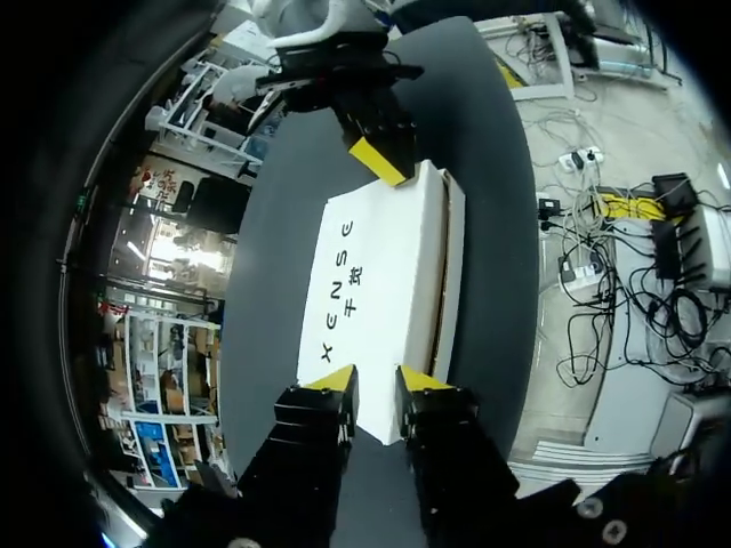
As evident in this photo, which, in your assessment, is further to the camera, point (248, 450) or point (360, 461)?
point (248, 450)

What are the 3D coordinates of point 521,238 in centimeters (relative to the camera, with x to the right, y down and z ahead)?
(11.2, -3.4, 15.9)

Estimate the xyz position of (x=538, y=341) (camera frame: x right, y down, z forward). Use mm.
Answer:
(588, 216, 710)

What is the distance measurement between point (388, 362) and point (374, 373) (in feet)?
0.06

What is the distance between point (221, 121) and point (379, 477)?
3212mm

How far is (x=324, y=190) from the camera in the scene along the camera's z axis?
13.77 inches

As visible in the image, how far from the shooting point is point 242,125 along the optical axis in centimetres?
208.6

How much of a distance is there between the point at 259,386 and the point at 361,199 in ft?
1.26

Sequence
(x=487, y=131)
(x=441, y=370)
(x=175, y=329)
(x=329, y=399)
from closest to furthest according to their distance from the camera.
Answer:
1. (x=329, y=399)
2. (x=441, y=370)
3. (x=487, y=131)
4. (x=175, y=329)

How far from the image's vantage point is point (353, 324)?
0.598 ft

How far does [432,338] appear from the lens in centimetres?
15.7

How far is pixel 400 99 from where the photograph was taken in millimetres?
280

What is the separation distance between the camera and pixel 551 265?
714 millimetres

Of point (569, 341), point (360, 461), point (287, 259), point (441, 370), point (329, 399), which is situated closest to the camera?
point (329, 399)

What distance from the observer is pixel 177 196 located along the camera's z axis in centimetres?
142.1

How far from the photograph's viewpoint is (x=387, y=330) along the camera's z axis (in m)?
0.15

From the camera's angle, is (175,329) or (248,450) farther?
(175,329)

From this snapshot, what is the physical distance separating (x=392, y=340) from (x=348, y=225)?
0.377 feet

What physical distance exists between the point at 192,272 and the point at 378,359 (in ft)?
13.21

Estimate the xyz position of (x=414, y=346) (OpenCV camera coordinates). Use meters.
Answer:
(0.024, 0.040, 0.146)

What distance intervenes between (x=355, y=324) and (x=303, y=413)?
110 mm

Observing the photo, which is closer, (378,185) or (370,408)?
(370,408)

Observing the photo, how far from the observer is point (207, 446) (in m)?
2.05
